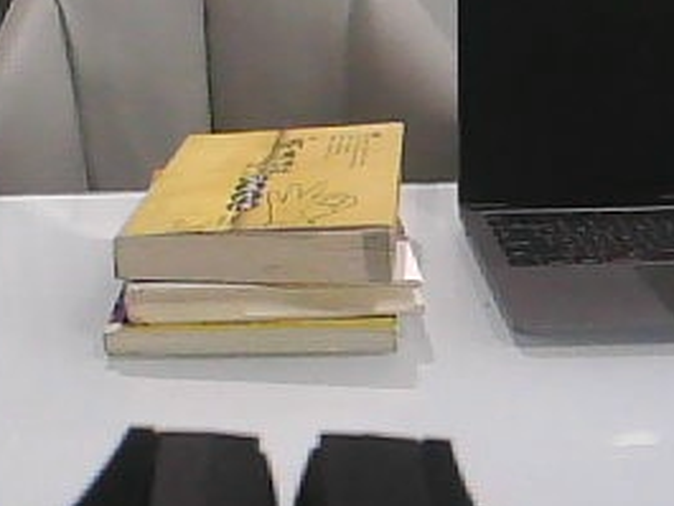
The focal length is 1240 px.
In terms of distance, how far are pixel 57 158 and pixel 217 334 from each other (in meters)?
0.53

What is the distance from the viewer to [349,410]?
589 mm

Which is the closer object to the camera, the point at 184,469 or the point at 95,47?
the point at 184,469

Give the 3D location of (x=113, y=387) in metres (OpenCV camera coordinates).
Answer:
(-0.111, 0.067, 0.615)

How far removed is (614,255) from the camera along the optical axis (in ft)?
2.47

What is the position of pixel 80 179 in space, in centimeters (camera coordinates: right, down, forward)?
(-23.7, -6.8, 113.9)

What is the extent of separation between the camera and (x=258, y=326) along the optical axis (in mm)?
643

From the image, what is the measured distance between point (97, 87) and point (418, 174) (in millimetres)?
307

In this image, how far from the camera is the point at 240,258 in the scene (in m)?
0.64

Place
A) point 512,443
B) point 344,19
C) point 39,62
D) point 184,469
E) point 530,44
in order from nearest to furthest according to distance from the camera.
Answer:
point 184,469 → point 512,443 → point 530,44 → point 39,62 → point 344,19

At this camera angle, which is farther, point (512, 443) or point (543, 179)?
point (543, 179)

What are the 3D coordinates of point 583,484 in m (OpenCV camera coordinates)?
(0.102, 0.096, 0.523)

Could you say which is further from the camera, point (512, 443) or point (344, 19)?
point (344, 19)

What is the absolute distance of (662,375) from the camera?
2.036ft

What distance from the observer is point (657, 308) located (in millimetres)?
677

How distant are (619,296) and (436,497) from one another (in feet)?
1.99

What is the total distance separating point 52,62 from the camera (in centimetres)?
111.8

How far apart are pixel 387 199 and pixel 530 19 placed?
0.737 ft

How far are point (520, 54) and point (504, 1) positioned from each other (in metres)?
0.04

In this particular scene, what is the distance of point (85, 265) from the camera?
2.550ft

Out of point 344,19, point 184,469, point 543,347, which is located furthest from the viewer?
point 344,19

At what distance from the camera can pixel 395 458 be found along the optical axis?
0.365 ft
